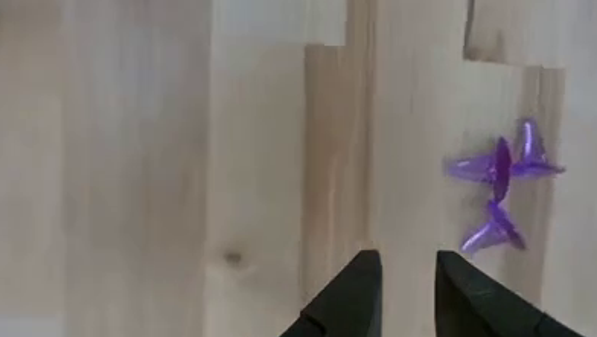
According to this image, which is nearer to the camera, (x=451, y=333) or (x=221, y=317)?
(x=451, y=333)

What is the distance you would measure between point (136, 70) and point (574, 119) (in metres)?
0.159

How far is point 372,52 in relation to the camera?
171mm

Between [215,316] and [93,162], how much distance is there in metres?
0.064

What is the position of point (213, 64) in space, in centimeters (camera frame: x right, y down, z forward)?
(-2.6, -3.3, 16.7)

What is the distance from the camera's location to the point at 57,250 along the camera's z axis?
168 mm

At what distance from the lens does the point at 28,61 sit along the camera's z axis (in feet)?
0.532

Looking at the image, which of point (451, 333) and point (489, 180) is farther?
point (489, 180)

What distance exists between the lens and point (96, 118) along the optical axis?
165 millimetres

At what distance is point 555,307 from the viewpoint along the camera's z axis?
188mm

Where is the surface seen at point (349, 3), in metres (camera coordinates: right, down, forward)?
(0.018, -0.055, 0.169)

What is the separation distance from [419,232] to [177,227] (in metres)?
0.085

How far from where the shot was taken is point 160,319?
17.3 cm

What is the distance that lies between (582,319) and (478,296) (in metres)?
0.149

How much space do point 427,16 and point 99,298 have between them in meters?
0.146

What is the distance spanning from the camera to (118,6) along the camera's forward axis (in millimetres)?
163

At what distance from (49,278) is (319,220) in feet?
0.290

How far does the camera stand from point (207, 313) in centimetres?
17.5

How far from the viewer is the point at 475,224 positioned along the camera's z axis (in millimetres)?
181

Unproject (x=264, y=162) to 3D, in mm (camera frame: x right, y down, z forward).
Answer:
(-11, -2, 172)
